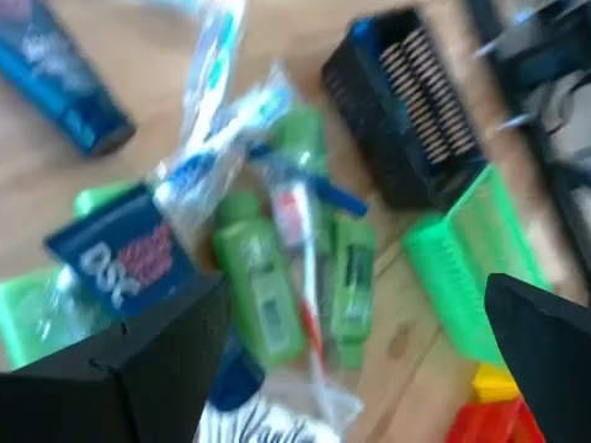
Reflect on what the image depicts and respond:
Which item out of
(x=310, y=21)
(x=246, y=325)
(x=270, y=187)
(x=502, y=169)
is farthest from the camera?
(x=502, y=169)

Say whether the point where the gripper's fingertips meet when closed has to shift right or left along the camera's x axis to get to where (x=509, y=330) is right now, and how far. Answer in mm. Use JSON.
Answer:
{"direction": "right", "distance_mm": 32}

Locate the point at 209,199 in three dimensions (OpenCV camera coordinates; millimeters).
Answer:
(-42, -11, 202)

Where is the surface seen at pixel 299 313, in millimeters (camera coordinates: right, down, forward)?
(3, 54, 234)

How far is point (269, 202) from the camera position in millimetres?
259

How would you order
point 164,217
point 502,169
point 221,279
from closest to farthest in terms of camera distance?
point 221,279
point 164,217
point 502,169

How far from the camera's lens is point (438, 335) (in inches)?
13.67

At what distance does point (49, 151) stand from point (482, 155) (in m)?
0.329

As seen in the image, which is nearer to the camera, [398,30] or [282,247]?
[282,247]

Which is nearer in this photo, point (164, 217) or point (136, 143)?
point (164, 217)

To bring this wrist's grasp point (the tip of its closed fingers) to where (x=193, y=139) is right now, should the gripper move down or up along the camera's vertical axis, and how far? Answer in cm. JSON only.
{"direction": "up", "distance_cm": 6.4}

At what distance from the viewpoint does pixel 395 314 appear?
0.317m

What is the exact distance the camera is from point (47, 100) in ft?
0.582

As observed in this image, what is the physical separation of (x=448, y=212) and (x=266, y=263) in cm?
15.1

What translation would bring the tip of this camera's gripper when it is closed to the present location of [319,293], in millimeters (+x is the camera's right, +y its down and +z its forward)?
(-2, 24, 134)

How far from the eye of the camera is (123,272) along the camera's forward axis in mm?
157

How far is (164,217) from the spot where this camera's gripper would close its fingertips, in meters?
0.101

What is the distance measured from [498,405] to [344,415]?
6.30 inches

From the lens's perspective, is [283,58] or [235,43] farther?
[283,58]

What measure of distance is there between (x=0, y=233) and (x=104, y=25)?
120mm

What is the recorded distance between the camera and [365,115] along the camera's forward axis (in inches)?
11.67

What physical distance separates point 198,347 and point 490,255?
1.217ft

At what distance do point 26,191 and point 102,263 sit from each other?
0.198ft

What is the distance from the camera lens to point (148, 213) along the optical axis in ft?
0.552

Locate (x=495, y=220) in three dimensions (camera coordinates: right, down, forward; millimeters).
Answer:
(192, -1, 369)

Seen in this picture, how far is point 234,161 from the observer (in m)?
0.215

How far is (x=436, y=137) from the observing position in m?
0.369
